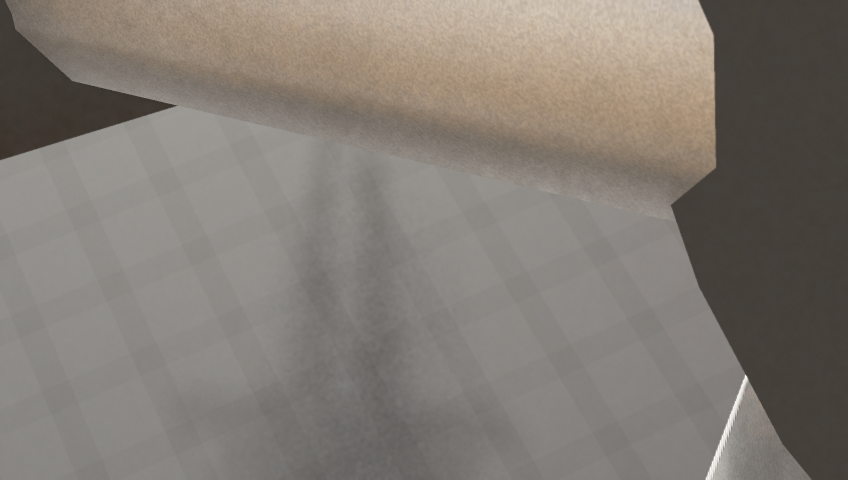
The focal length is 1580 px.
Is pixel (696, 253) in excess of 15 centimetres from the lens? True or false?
true
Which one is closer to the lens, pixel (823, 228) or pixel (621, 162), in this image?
pixel (823, 228)
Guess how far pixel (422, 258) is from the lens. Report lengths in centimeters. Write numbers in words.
sixty-one centimetres
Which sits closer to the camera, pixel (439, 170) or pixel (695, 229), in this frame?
pixel (695, 229)
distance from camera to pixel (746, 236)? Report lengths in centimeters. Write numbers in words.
eighteen centimetres
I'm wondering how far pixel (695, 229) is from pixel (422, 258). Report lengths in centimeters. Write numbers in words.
forty-two centimetres
